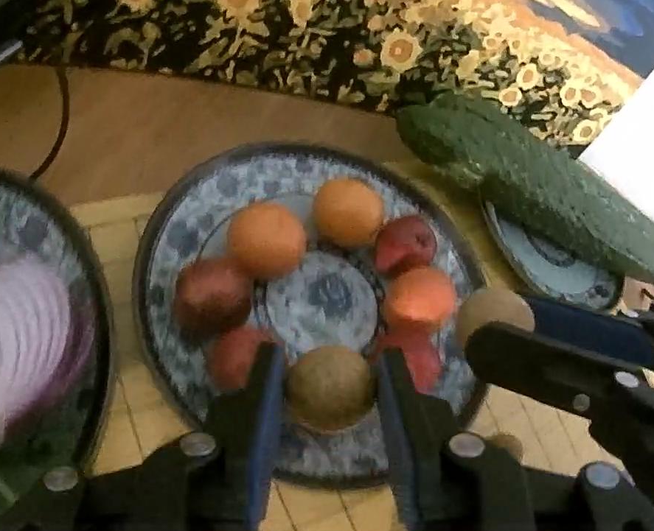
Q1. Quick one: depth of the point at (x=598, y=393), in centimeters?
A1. The point at (x=598, y=393) sits about 10.2 centimeters away.

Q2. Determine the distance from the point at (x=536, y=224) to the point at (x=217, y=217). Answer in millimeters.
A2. It comes to 198 millimeters.

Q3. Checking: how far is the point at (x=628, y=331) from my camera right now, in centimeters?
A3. The depth is 12.9 centimeters.

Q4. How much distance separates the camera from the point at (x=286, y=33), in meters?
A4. About 0.256 meters from the camera.

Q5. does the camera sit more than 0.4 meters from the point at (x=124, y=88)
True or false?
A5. False

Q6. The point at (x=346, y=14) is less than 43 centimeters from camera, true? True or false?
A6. True

